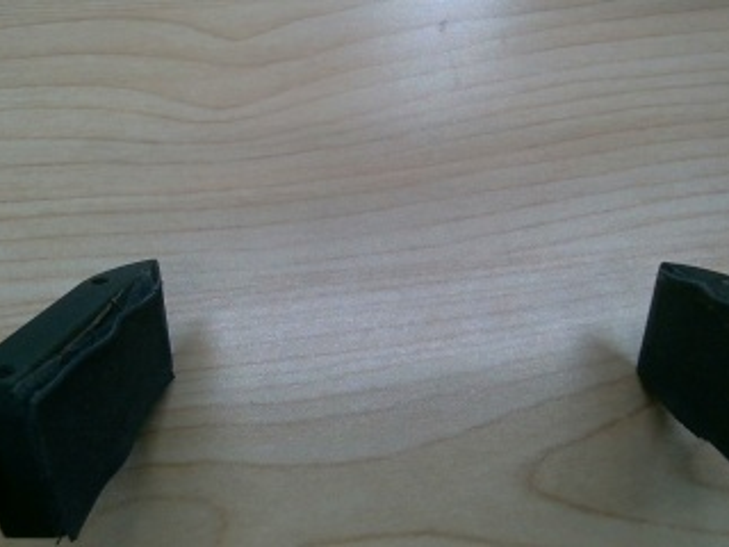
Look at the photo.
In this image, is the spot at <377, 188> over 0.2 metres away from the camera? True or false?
False
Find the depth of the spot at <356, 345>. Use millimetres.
About 100 millimetres
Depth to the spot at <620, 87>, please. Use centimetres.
About 12.9 centimetres
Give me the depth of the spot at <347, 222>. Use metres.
About 0.112 metres
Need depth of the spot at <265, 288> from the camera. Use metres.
About 0.105 metres
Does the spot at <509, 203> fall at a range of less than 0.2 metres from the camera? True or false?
True
